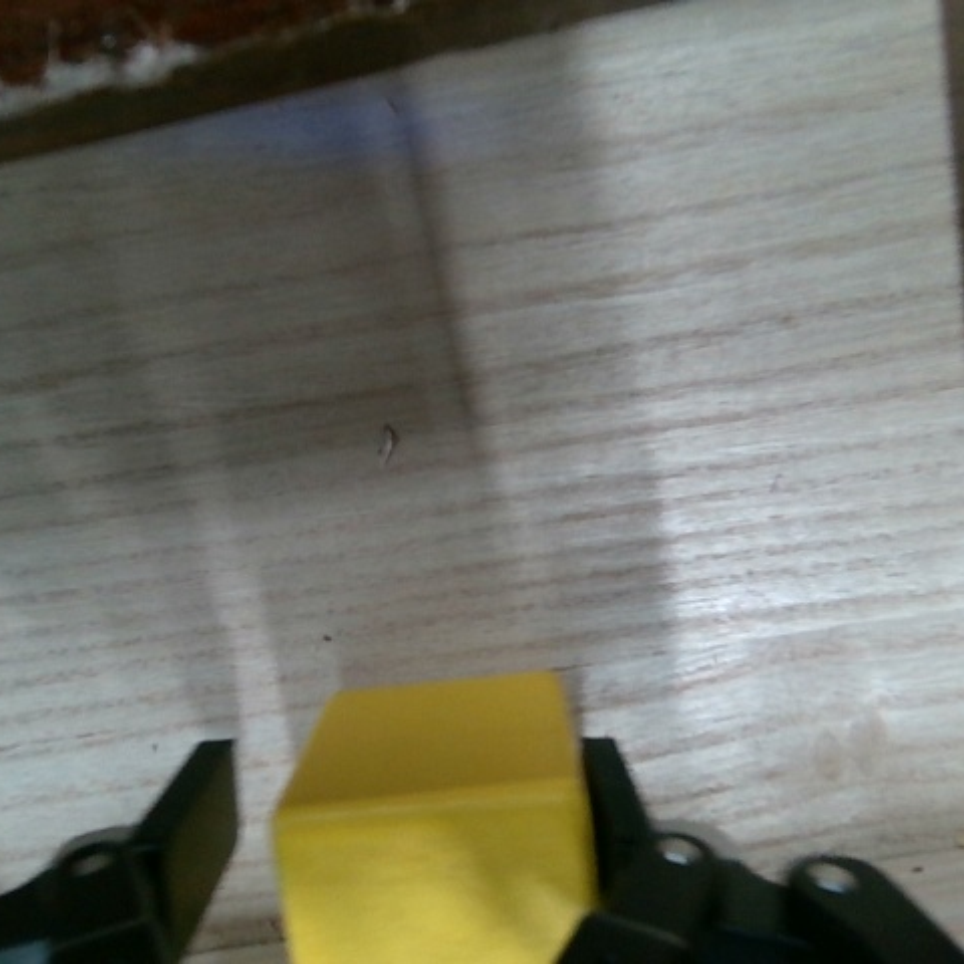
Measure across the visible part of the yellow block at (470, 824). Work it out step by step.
Actual size ≈ 4.8 cm
Edge pixels: (275, 843), (587, 813)
Apparent size = √((587 − 275)² + (843 − 813)²) = 313 px
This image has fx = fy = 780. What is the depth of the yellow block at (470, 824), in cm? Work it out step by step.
Distance = focal length × actual size / apparent size = 780 × 4.8 / 313 = 12.0 cm
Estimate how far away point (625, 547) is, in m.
0.16
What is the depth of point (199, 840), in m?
0.13
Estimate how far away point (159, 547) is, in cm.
16.2
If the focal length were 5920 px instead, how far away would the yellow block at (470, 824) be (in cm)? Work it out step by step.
Distance = focal length × actual size / apparent size = 5920 × 4.8 / 313 = 90.8 cm
